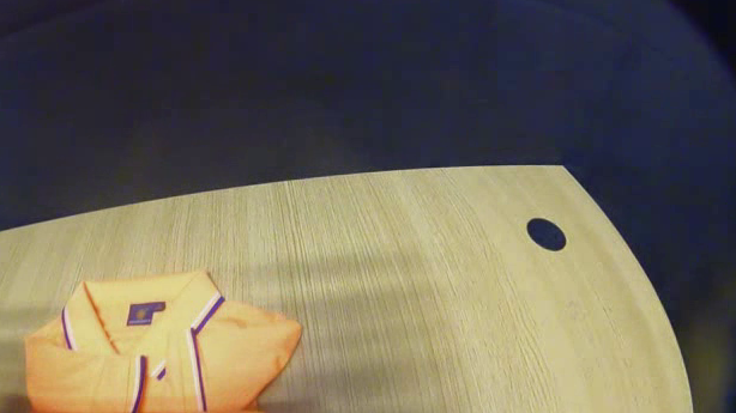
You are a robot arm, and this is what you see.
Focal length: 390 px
### Tell me the distance from the camera to the surface at (x=414, y=305). Roughly is fine. Write numbers in words.
Thirty-seven centimetres

### Which one is more distant from the lens: the surface at (x=258, y=345) or the surface at (x=370, y=119)?
The surface at (x=370, y=119)

### At what distance from the camera does the table at pixel (x=462, y=344) appear? Roughly is fine. Write numbers in words. Don't guess: give "not visible" if it isn't shown.
Thirty-four centimetres

### Does this frame include the shirt?
Yes

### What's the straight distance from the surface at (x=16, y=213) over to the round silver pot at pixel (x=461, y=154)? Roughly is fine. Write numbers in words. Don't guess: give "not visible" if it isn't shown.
not visible

